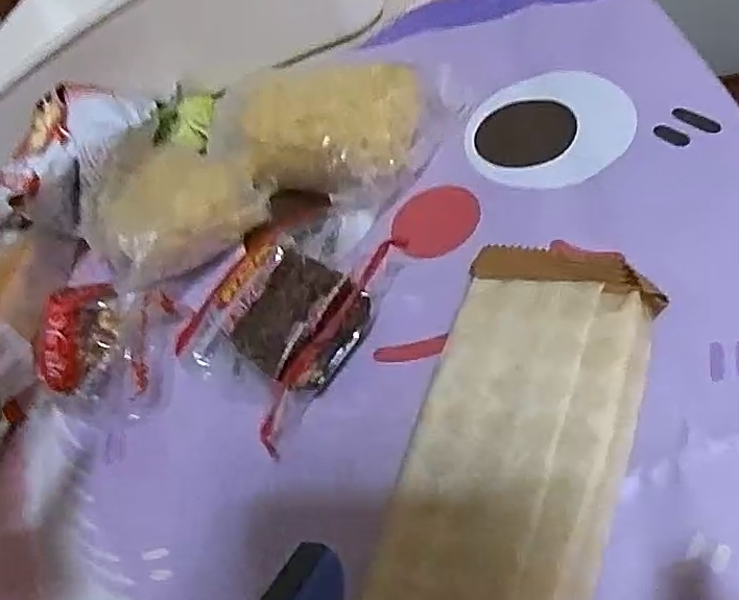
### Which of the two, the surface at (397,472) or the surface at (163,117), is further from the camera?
Between the surface at (163,117) and the surface at (397,472), the one that lies farther from the camera is the surface at (163,117).

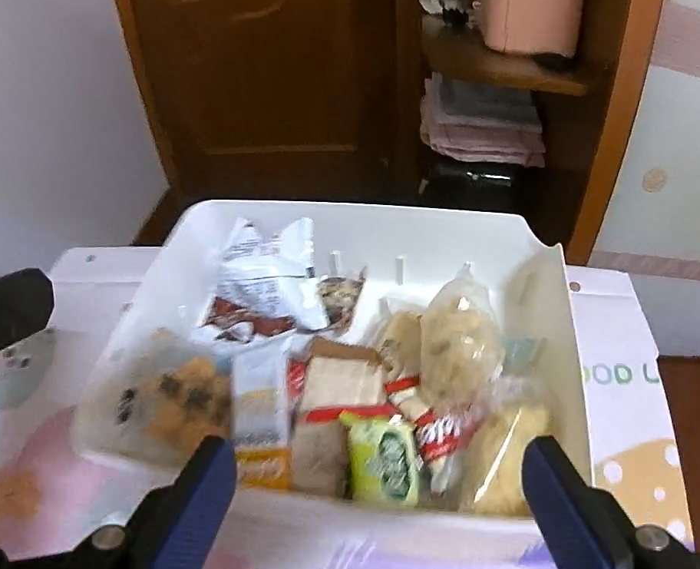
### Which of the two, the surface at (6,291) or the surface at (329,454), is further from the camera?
Between the surface at (329,454) and the surface at (6,291), the one that lies farther from the camera is the surface at (329,454).

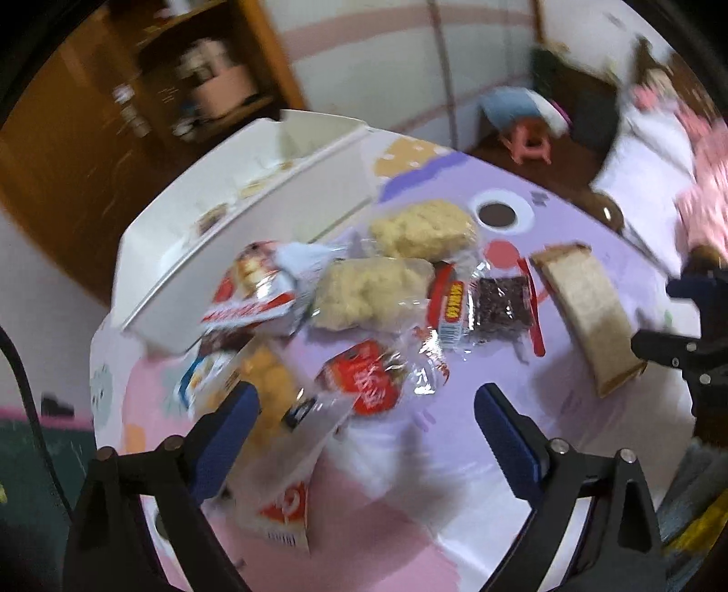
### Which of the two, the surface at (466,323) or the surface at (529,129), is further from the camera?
Between the surface at (529,129) and the surface at (466,323), the one that lies farther from the camera is the surface at (529,129).

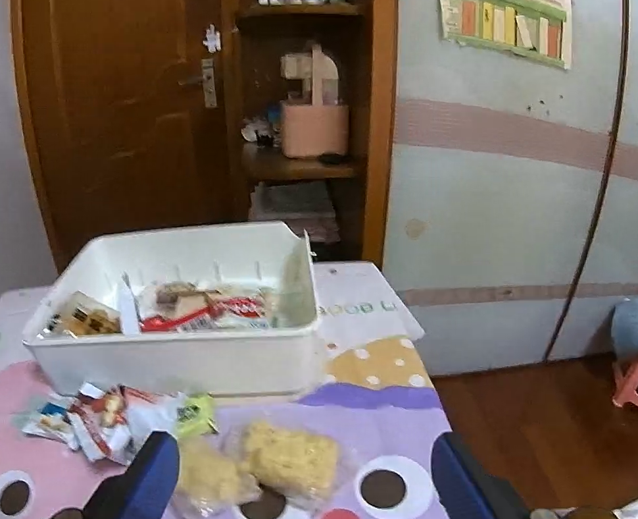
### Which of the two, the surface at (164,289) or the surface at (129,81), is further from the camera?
Between the surface at (129,81) and the surface at (164,289), the one that lies farther from the camera is the surface at (129,81).

